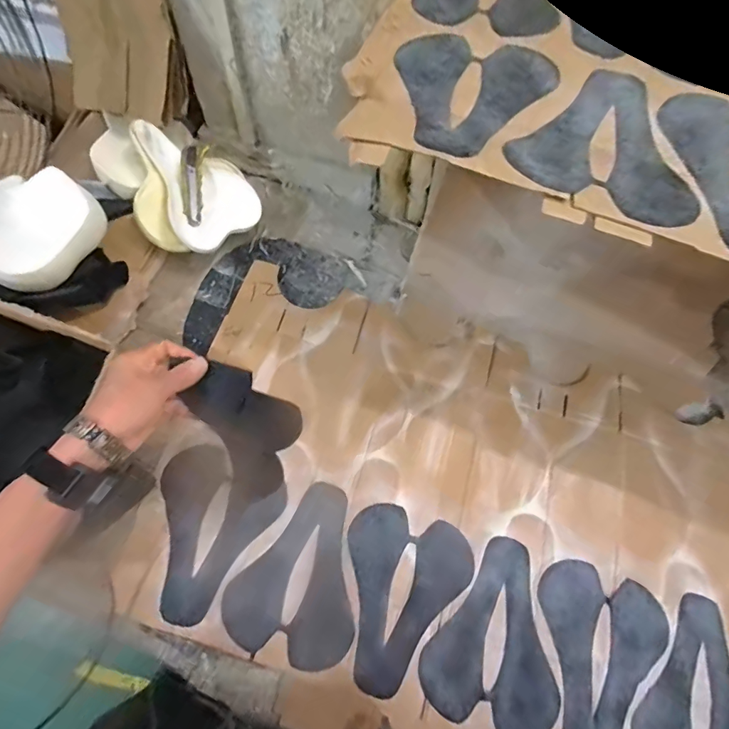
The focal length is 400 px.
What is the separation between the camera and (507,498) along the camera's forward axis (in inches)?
25.80

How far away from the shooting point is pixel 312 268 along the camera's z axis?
77.8cm

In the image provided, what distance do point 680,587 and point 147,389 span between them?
2.635 feet

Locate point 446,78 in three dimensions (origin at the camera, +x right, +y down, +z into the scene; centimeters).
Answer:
(9.9, -34.6, 48.4)

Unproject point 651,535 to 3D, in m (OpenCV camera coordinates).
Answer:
(0.451, 0.268, 0.629)

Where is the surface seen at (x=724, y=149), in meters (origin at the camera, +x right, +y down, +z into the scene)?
(0.395, -0.235, 0.439)

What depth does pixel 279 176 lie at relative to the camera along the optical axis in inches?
32.72

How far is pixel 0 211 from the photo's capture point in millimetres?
632

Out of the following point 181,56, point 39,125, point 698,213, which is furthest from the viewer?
point 39,125

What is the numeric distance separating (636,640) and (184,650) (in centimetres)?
65.8

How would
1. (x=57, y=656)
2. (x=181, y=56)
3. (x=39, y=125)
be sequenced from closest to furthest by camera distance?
1. (x=57, y=656)
2. (x=181, y=56)
3. (x=39, y=125)

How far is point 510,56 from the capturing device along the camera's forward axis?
1.618 ft

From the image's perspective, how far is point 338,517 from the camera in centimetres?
62.8

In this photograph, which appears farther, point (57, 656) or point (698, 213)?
point (57, 656)

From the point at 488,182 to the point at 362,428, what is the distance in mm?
444

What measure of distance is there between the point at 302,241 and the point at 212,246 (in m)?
0.180

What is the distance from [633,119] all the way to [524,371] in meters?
0.403

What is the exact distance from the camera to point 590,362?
2.455 ft

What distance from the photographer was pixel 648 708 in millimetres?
556

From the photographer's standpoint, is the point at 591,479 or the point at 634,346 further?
the point at 634,346

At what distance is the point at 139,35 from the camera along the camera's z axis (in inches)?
29.73

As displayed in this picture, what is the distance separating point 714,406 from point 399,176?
2.465 feet

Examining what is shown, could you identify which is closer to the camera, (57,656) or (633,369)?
(57,656)
